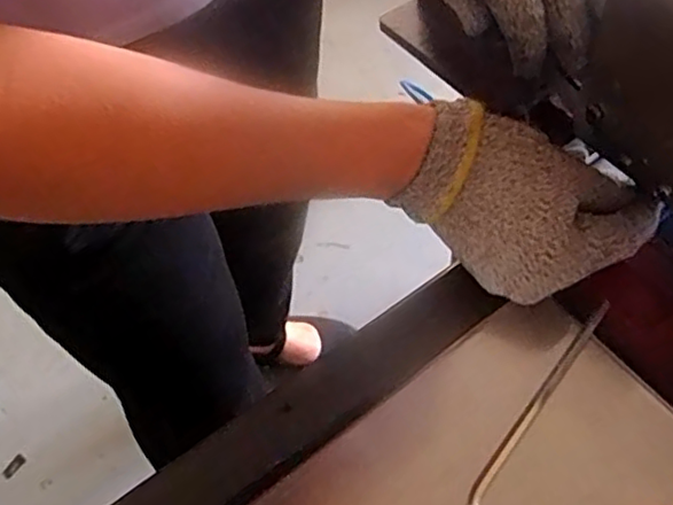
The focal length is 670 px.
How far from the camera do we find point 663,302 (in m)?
0.320

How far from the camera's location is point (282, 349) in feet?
3.496

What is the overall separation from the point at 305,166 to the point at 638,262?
0.583ft

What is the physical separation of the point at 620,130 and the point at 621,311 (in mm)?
88

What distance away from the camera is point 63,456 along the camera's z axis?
1.097 metres

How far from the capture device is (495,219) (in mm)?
291

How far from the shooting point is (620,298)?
324 millimetres

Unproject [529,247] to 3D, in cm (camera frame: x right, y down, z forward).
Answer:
(8.6, -0.4, 29.0)

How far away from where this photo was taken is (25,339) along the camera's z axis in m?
1.198

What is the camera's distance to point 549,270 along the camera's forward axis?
11.43 inches

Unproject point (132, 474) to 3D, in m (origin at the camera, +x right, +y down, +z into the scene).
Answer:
(-0.303, 0.329, 1.102)

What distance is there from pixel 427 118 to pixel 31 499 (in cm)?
97.3

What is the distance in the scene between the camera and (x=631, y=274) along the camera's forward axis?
328mm

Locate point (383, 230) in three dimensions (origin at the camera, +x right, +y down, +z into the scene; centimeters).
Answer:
(8.7, -4.5, 115.9)

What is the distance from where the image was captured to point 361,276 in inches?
46.36

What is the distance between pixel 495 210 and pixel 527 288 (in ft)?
0.134

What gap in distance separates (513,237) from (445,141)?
52 mm
